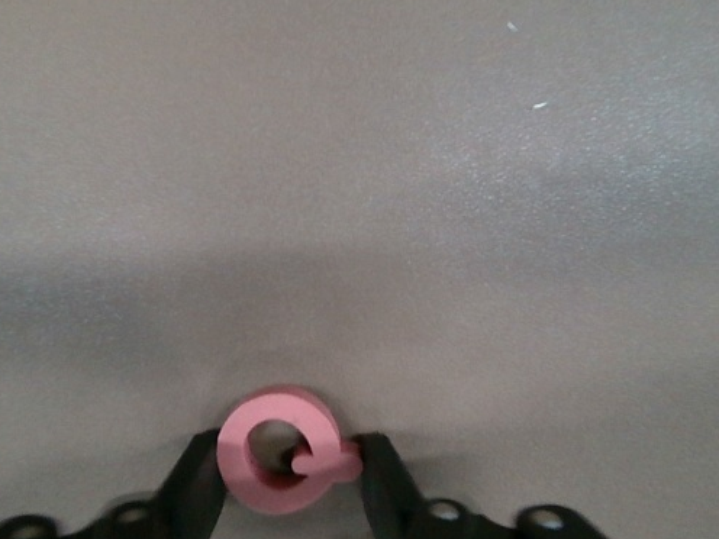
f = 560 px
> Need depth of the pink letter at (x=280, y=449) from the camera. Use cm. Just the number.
15.5
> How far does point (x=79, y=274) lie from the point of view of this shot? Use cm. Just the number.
15.3
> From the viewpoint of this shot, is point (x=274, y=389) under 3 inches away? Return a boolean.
false
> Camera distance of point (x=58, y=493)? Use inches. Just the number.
6.1
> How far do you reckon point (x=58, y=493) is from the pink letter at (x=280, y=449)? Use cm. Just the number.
6.5
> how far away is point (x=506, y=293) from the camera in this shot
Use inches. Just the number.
6.1
